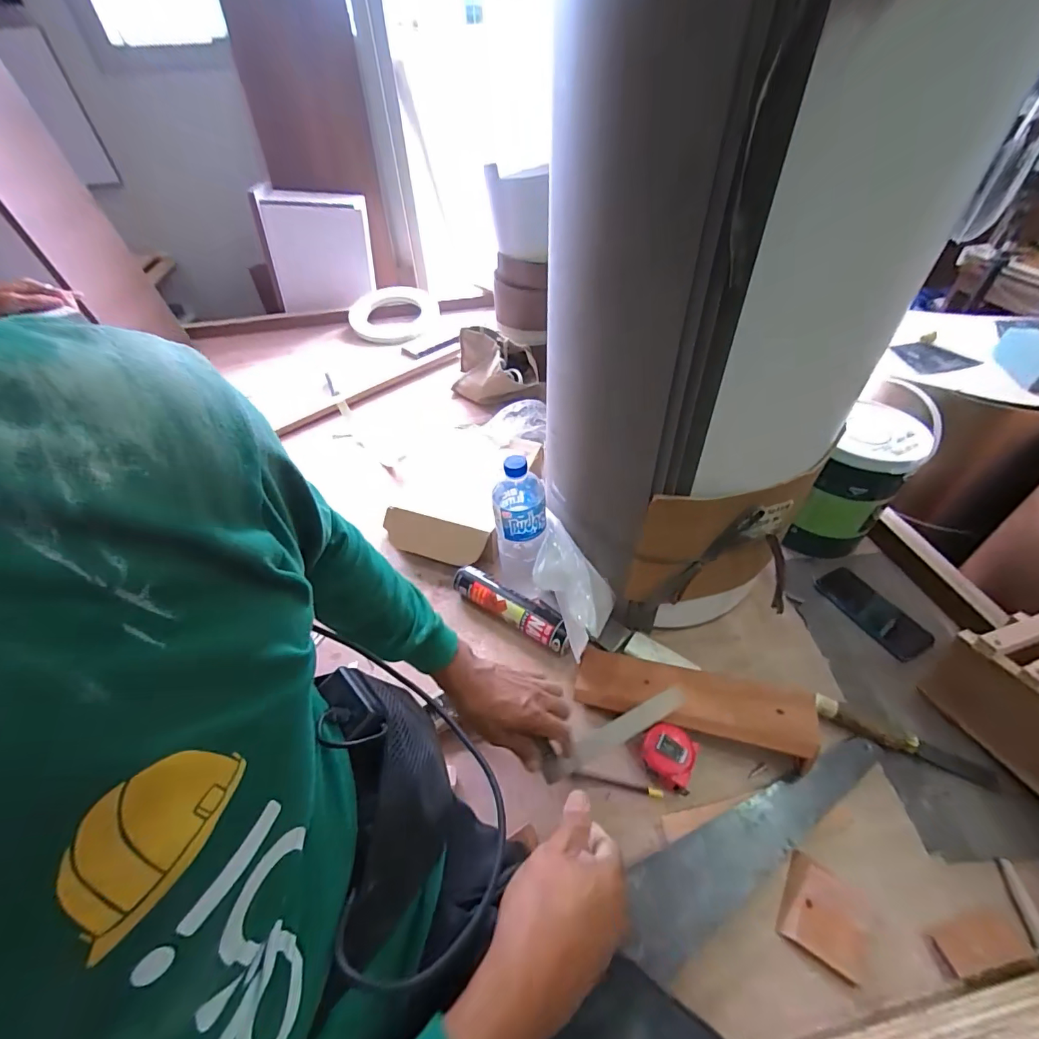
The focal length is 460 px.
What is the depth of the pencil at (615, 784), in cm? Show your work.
Edges: (583, 776), (663, 797)
Real size across the view ≈ 10.1 cm
Size in the image = √((663 - 583)² + (797 - 776)²) = 83 px
Distance from the camera = focal length × real size / size in the image = 460 × 10.1 / 83 = 56.0 cm
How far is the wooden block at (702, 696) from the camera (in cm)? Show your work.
Edges: (576, 669), (819, 729)
Real size across the view ≈ 32.8 cm
Size in the image = √((819 - 576)² + (729 - 669)²) = 250 px
Distance from the camera = focal length × real size / size in the image = 460 × 32.8 / 250 = 60.4 cm
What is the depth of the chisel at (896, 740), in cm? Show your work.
Edges: (815, 703), (1000, 788)
Real size across the view ≈ 25.0 cm
Size in the image = √((1000 - 815)² + (788 - 703)²) = 204 px
Distance from the camera = focal length × real size / size in the image = 460 × 25.0 / 204 = 56.4 cm
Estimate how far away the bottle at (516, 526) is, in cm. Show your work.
Edges: (519, 455), (519, 592)
Real size across the view ≈ 21.0 cm
Size in the image = 592 - 455 = 137 px
Distance from the camera = focal length × real size / size in the image = 460 × 21.0 / 137 = 70.5 cm
